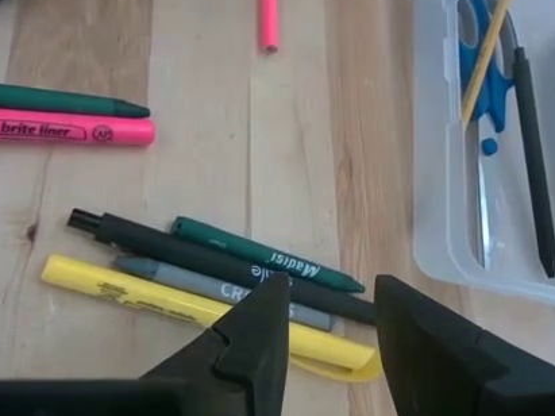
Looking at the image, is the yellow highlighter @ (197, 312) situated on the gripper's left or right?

Left

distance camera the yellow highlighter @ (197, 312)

~6 inches

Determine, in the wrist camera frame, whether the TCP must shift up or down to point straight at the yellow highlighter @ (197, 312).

Down

